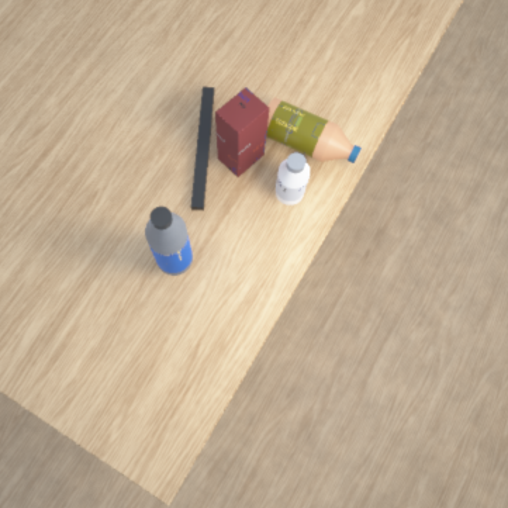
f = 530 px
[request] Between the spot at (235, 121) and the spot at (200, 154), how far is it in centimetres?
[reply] 15 centimetres
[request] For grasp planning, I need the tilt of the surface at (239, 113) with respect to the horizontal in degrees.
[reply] 0 degrees
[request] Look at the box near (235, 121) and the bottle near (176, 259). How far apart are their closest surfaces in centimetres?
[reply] 15 centimetres
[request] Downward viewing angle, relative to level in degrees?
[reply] 71 degrees
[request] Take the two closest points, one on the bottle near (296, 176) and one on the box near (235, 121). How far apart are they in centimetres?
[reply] 6 centimetres
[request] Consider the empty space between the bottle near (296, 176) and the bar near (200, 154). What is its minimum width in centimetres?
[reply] 12 centimetres
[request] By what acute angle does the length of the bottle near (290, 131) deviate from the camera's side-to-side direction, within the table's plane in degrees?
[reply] 27 degrees
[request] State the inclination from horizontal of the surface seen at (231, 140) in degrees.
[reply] 90 degrees
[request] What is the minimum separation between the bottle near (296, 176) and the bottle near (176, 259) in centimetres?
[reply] 18 centimetres
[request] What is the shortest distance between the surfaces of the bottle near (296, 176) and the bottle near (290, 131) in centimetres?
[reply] 4 centimetres
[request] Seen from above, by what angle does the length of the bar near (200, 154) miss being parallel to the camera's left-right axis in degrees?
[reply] 87 degrees
